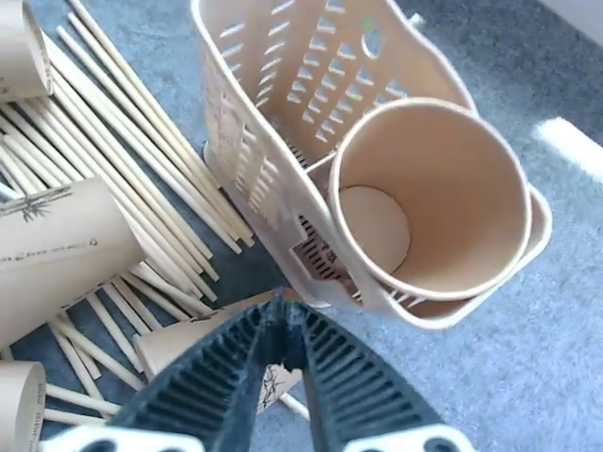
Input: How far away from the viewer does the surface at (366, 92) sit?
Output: 214 millimeters
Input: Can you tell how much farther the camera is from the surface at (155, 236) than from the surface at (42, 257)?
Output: 74 millimeters
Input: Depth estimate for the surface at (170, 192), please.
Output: 280 millimeters
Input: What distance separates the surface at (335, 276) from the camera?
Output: 202 millimeters
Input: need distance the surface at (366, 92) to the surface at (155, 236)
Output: 156 millimeters
